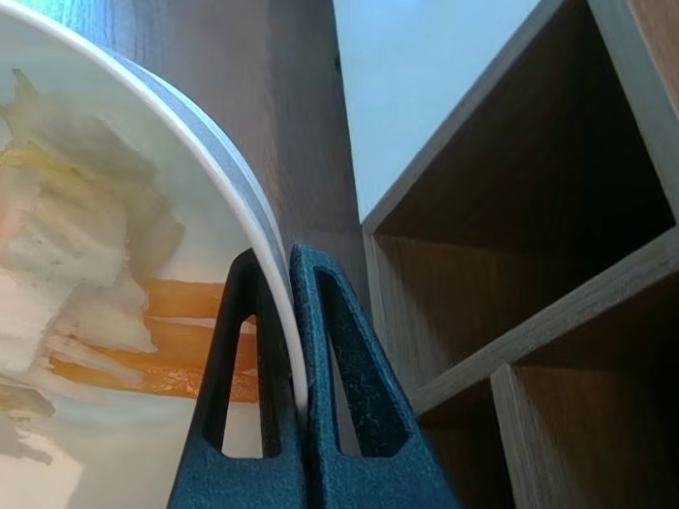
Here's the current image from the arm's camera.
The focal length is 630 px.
closer: the spot at (x=149, y=158) or the spot at (x=614, y=34):
The spot at (x=149, y=158)
depth reading for the spot at (x=508, y=146):
0.51 metres
sensor-to-spot at (x=108, y=14) distance:
0.81 metres
measured distance the spot at (x=662, y=16) to the spot at (x=424, y=76):
0.26 metres
distant one of the spot at (x=424, y=76), the spot at (x=517, y=491):
The spot at (x=424, y=76)
viewer distance to the spot at (x=662, y=16):
0.34 metres
